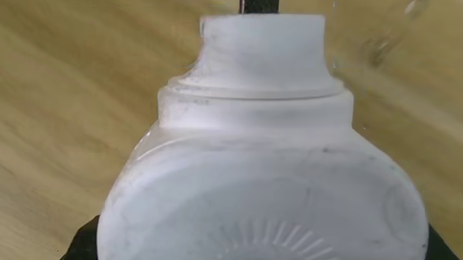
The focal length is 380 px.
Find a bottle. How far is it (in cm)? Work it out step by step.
Position in the image: (263, 236)
Endpoints: (103, 209), (424, 209)
Apparent size = 424 - 103 = 321 px
Real size ≈ 5.6 cm
Depth = focal length · real size / apparent size = 380 · 5.6 / 321 = 6.6 cm
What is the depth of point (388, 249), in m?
0.06
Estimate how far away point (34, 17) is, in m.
0.13
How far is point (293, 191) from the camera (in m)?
0.06
